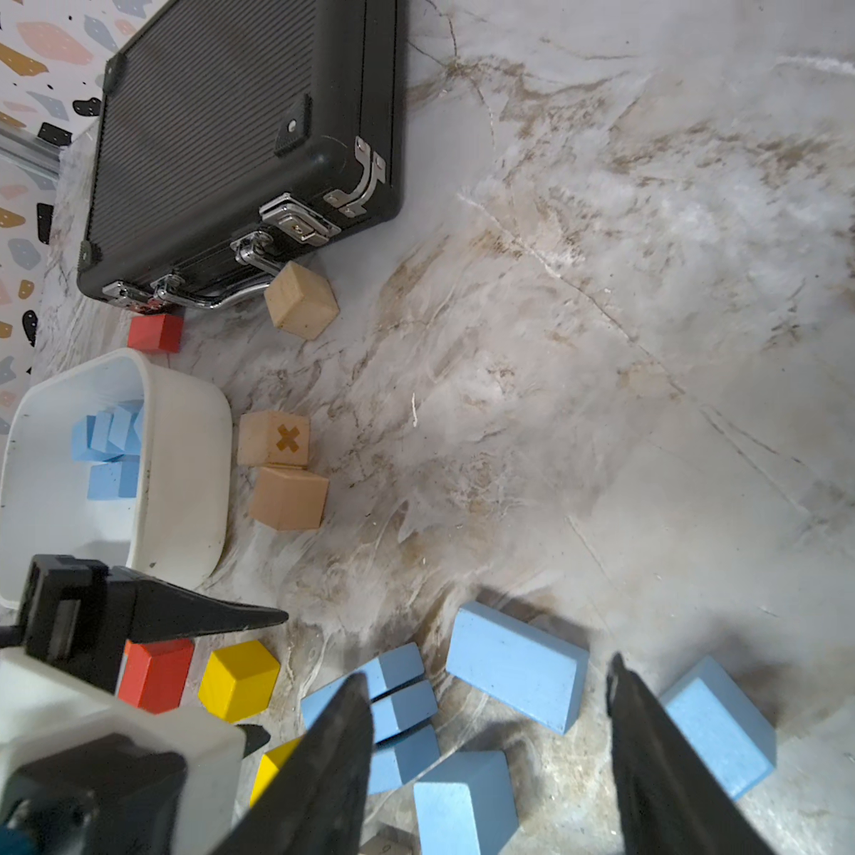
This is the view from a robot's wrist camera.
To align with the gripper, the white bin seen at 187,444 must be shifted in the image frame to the right.
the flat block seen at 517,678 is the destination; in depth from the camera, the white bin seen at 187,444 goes closer
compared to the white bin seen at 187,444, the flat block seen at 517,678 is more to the right in this shot.
